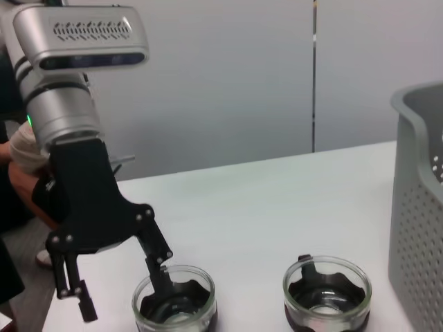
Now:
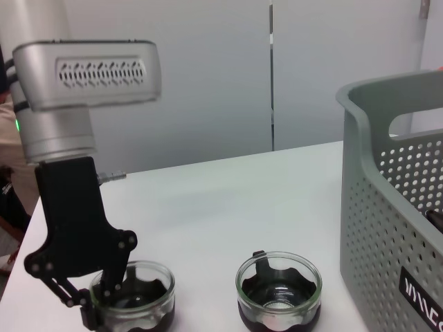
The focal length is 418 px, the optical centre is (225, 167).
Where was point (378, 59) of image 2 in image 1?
[427, 58]
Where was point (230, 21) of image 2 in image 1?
[274, 22]
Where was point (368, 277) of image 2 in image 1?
[421, 285]
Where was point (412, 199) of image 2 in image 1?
out of view
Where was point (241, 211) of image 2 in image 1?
[285, 213]
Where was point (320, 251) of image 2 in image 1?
[366, 256]
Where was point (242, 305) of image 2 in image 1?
[289, 308]
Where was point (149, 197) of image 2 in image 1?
[192, 197]
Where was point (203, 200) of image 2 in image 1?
[245, 201]
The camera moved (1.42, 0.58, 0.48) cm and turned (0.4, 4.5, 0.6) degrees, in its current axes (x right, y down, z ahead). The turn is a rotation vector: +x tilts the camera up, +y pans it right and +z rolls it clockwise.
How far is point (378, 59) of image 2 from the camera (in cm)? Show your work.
Same point in image 1: (427, 58)
Lens distortion: small
Without the rotation = (427, 58) rotated by (-0.4, -4.5, -0.6) degrees = (387, 63)
Parallax in x = 387 - 378 = 9 px, too small to triangulate
Depth by eye ≈ 73.3 cm
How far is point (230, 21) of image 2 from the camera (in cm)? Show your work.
Same point in image 1: (274, 22)
Lens distortion: small
Without the rotation = (274, 22) rotated by (-0.4, -4.5, -0.6) degrees = (239, 26)
Parallax in x = 239 - 230 = 9 px, too small to triangulate
Depth by eye ≈ 68.0 cm
